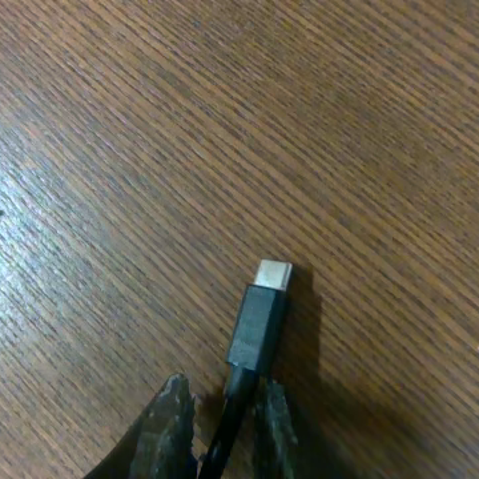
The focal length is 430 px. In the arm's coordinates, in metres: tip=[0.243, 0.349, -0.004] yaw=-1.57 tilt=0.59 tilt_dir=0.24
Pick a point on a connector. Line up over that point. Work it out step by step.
Connector: pixel (260, 326)
Spot straight below the gripper: (228, 397)
Error right in the picture ≈ 0.007 m
Error up in the picture ≈ 0.016 m
Picture right, in the arm's axes = (cos(yaw), sin(yaw)) = (cos(-1.57), sin(-1.57)) = (0.001, -1.000)
Picture up, in the arm's axes = (-sin(yaw), cos(yaw)) = (1.000, 0.001)
Move = error right × picture right + error up × picture up = 0.007 × (0.001, -1.000) + 0.016 × (1.000, 0.001) = (0.016, -0.007) m
Target = tip + move = (0.243, 0.349) + (0.016, -0.007) = (0.259, 0.342) m
Distance to move = √(0.016² + (-0.007)²) = 0.017 m
Lined up to begin with (within 0.02 m)? 0.017 < 0.02, so yes
